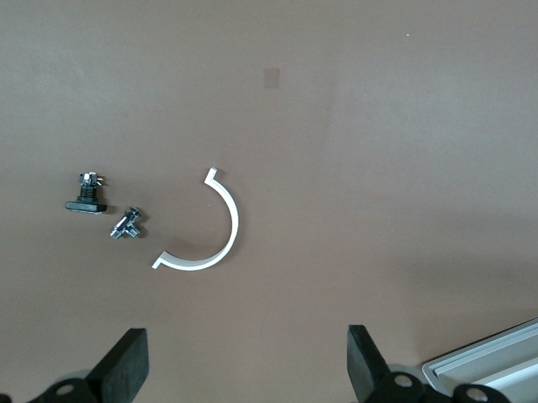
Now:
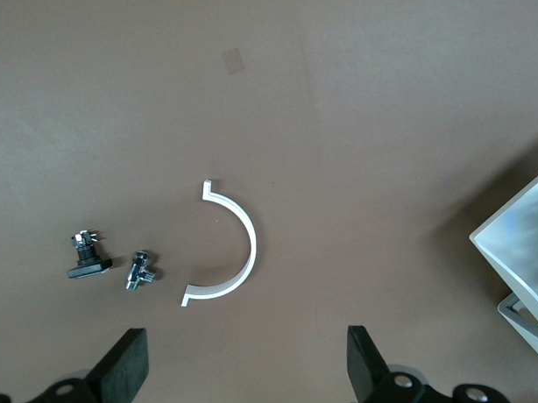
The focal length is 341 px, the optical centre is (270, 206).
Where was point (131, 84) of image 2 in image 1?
[180, 66]
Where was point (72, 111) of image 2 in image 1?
[122, 70]
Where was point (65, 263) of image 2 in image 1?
[66, 194]
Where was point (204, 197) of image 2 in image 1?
[206, 181]
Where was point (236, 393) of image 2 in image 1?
[170, 362]
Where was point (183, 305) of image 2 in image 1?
[153, 267]
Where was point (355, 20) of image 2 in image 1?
[382, 81]
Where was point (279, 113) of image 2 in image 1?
[294, 134]
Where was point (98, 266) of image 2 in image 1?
[94, 207]
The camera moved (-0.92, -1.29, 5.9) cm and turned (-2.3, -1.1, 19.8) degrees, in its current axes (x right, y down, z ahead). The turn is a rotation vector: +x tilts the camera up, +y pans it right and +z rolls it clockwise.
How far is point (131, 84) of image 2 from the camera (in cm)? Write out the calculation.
Same point in image 1: (180, 66)
Lens distortion: small
Without the rotation = (180, 66) rotated by (2.3, 1.1, -19.8) degrees = (141, 89)
Shift in x = 141 - 131 = 10 px
Pixels from centre = 141 - 270 = -129 px
Depth = (focal length · move right - pixels from centre · move ahead) / shift = (341 · (-0.92) - (-129) · 5.9) / 10 = (-313.72 - (-761.1)) / 10 = 447.38 / 10 = 44.7 cm
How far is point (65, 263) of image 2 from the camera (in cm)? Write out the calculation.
Same point in image 1: (66, 194)
Lens distortion: small
Without the rotation = (66, 194) rotated by (2.3, 1.1, -19.8) degrees = (81, 249)
Shift in x = 81 - 65 = 16 px
Pixels from centre = 81 - 270 = -189 px
Depth = (focal length · move right - pixels from centre · move ahead) / shift = (341 · (-0.92) - (-189) · 5.9) / 16 = (-313.72 - (-1115.1)) / 16 = 801.38 / 16 = 50.1 cm
